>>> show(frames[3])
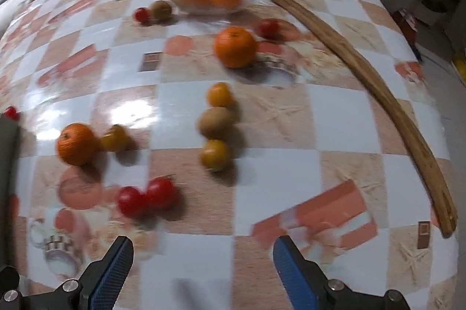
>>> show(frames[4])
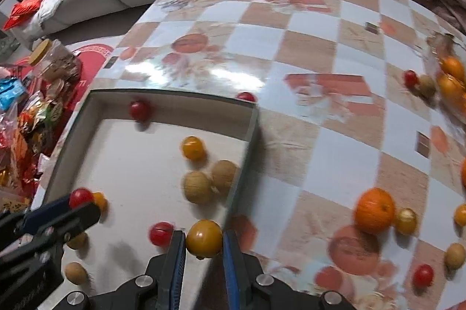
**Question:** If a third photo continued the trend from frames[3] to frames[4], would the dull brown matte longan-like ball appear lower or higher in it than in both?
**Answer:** lower

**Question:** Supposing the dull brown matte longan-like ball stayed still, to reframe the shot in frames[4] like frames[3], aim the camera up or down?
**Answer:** down

